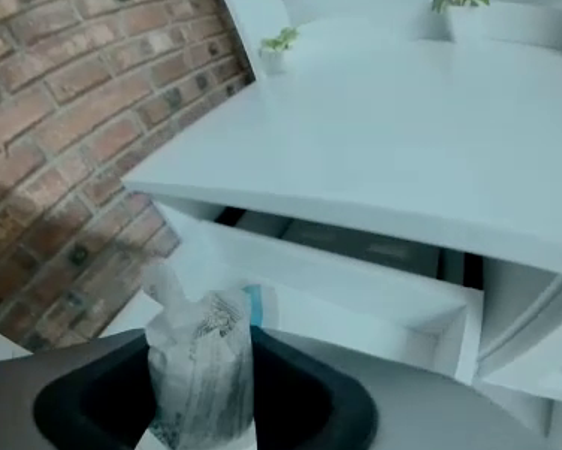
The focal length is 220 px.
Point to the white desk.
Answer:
[444,165]

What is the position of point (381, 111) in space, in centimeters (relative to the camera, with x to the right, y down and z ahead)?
(9.1, -9.4, 18.7)

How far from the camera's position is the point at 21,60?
134mm

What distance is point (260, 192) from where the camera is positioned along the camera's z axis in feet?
0.468

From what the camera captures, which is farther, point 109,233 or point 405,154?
point 109,233

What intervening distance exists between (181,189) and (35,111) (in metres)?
0.292

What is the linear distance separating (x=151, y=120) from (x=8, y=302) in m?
0.422

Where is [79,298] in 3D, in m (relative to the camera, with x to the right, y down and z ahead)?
(-0.345, 0.141, 0.286)

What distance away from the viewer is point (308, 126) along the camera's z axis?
7.77 inches

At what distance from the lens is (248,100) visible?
0.323 m

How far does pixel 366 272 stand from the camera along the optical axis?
23.2 centimetres

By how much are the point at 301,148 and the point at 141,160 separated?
339 millimetres

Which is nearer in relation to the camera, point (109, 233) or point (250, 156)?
point (250, 156)

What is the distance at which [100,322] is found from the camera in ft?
1.072

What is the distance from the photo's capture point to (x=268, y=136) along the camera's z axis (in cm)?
20.2

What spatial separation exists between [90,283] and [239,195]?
365mm

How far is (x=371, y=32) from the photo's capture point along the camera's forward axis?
0.449 m

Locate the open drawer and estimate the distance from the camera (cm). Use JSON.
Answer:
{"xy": [366, 293], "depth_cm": 25.1}

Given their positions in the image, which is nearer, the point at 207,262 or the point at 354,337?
the point at 354,337
